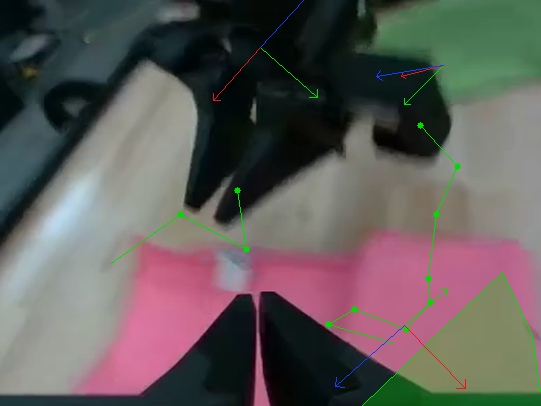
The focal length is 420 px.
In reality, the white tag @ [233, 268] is 2.5 cm wide.
